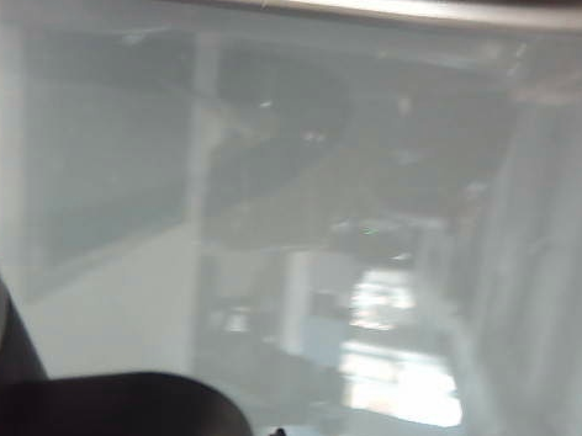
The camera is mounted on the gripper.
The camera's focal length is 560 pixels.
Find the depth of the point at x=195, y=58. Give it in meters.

0.315 m

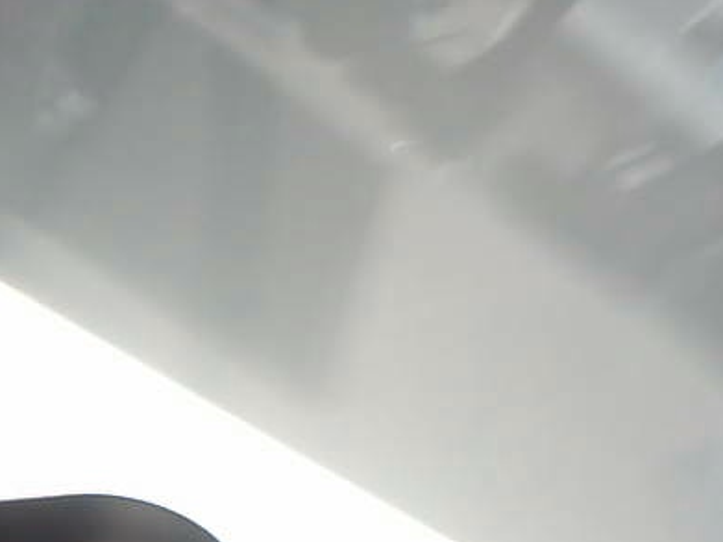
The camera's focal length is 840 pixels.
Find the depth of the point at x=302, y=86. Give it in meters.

0.321 m

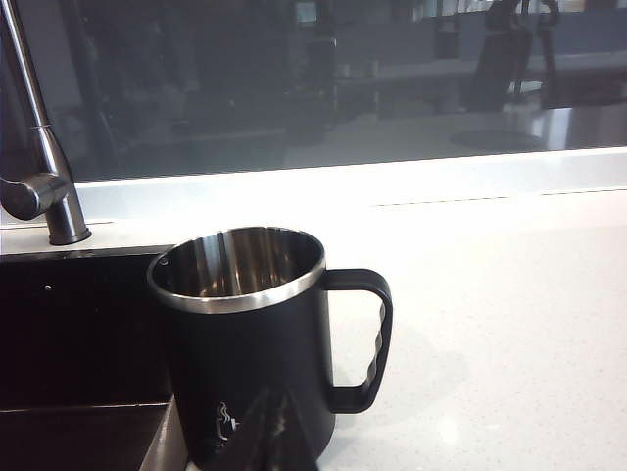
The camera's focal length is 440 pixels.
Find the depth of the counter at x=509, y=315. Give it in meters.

0.354 m

